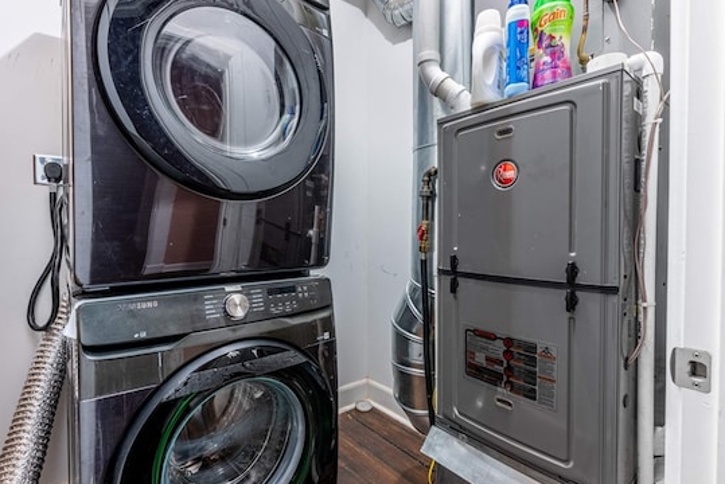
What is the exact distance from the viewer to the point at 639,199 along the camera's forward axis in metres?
0.81

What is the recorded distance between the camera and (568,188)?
85 cm

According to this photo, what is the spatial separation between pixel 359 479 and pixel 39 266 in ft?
4.77

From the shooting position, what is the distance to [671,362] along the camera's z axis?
1.85 feet

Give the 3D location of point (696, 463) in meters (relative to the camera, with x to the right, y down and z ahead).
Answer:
(0.49, 0.33, 0.54)

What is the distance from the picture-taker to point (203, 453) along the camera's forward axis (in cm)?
102

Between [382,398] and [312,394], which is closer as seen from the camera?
[312,394]

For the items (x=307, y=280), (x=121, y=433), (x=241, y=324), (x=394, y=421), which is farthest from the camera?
(x=394, y=421)

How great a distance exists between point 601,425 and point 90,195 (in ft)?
4.06

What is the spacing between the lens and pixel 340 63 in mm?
1980

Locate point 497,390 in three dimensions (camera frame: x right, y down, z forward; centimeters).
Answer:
(37, 41, 100)

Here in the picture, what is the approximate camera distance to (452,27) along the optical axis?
1.37m

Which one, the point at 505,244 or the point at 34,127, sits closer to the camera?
the point at 505,244

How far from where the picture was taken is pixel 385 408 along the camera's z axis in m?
2.03

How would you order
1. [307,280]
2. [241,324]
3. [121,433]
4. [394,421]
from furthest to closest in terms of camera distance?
[394,421] → [307,280] → [241,324] → [121,433]

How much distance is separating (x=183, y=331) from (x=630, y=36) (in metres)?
1.40

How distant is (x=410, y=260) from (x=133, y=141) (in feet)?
3.95

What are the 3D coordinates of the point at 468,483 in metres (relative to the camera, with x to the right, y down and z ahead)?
(0.30, 0.68, 1.02)

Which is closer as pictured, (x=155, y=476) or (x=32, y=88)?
(x=155, y=476)

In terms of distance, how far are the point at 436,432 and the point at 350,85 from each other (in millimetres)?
1754

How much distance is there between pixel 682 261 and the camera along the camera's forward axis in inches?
21.6

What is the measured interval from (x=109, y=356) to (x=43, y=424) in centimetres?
42

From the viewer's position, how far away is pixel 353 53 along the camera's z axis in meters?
2.03
